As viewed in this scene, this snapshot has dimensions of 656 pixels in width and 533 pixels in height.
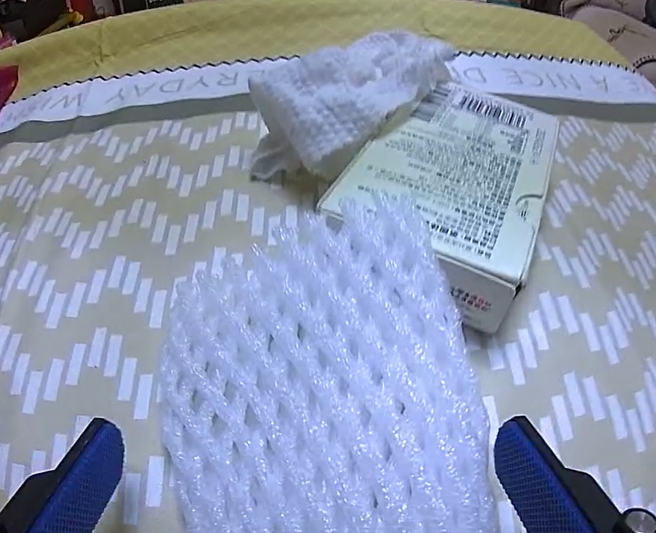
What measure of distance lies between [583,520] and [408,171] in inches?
5.14

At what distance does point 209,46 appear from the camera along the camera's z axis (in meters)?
0.304

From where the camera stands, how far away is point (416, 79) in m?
0.196

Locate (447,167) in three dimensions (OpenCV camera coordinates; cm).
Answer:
(4.5, -3.8, 16.9)

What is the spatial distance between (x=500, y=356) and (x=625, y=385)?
0.177 feet

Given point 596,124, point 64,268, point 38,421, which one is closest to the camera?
point 38,421

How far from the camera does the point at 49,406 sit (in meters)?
0.132

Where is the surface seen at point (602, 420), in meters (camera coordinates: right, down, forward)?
(0.098, 0.052, 0.135)

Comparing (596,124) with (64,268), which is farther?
(596,124)

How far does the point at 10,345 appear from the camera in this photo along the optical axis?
14.5 cm

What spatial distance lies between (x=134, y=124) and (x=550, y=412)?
25.2 cm

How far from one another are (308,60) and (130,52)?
0.192 m

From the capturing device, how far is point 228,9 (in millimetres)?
320

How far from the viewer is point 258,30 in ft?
1.029

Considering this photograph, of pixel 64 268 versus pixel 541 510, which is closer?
pixel 541 510

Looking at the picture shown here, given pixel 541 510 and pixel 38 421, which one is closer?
pixel 541 510

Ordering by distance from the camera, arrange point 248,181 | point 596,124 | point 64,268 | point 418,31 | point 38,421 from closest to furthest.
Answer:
point 38,421, point 64,268, point 248,181, point 596,124, point 418,31

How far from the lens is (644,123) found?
0.274 meters

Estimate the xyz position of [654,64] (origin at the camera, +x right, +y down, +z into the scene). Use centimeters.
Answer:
(111.1, -70.5, 116.3)

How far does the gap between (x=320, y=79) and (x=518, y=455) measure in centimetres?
16.6

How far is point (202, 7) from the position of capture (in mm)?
320

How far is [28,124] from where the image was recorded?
252 mm

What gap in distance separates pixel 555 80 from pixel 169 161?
276mm
